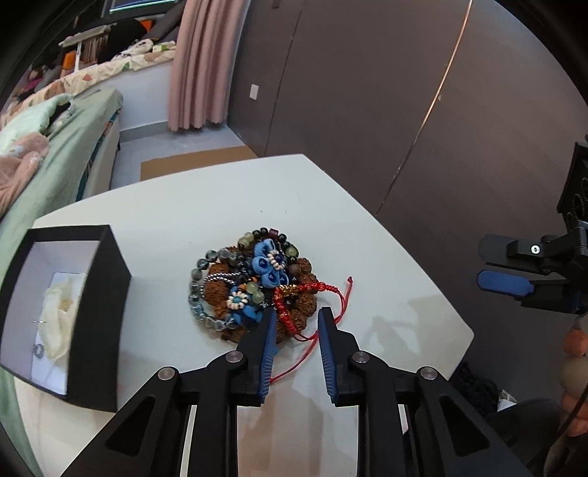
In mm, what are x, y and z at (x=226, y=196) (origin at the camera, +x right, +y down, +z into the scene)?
(-78, -66, 243)

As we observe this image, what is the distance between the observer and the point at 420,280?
22.0 cm

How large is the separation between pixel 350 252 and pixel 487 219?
426 mm

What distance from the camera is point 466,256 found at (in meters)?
0.452

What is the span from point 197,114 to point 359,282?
1.560m

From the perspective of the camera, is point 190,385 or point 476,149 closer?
point 190,385

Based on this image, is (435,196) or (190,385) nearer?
(190,385)

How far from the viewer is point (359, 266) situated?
0.217 meters

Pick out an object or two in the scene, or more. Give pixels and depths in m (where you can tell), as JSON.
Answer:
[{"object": "red cord bracelet", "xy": [294, 305]}, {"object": "white table", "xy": [368, 239], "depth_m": 0.245}, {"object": "open black box", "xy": [110, 316], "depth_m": 0.110}]

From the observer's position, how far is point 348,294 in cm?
19.0

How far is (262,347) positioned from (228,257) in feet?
0.290

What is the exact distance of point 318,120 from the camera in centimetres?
74.0

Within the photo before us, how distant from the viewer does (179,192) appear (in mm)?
230

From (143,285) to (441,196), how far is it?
61.1cm

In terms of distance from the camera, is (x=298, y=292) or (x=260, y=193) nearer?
(x=298, y=292)

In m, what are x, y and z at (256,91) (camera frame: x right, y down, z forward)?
(-0.220, -0.919, 1.013)

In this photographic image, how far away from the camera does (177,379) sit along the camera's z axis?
0.204ft

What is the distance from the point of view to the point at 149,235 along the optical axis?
0.603 ft
